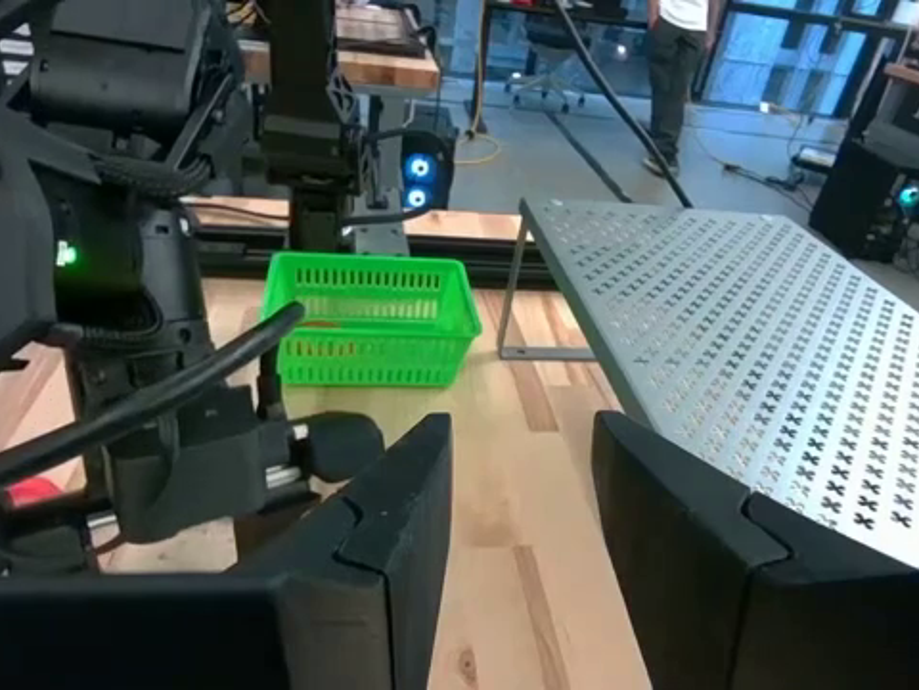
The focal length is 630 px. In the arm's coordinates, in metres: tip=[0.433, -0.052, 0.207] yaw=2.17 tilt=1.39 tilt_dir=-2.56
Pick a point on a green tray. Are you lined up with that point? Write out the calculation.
Green tray: pixel (383, 296)
Going straight down, the gripper lands: below the image
Gap right in the image ~ -0.075 m
Gap up in the image ~ 0.385 m
Image right, in the arm's axes = (cos(yaw), sin(yaw)) = (cos(2.17), sin(2.17)) = (-0.564, 0.826)
Image up, in the arm's axes = (-sin(yaw), cos(yaw)) = (-0.826, -0.564)
Move = gap right * image right + gap up * image up = -0.075 * (-0.564, 0.826) + 0.385 * (-0.826, -0.564) = (-0.276, -0.279) m
New position = tip + move = (0.433, -0.052) + (-0.276, -0.279) = (0.157, -0.331) m
Length of the move = sqrt((-0.276)**2 + (-0.279)**2) = 0.392 m
Lined up (within 0.02 m)? 0.392 >= 0.02, so no
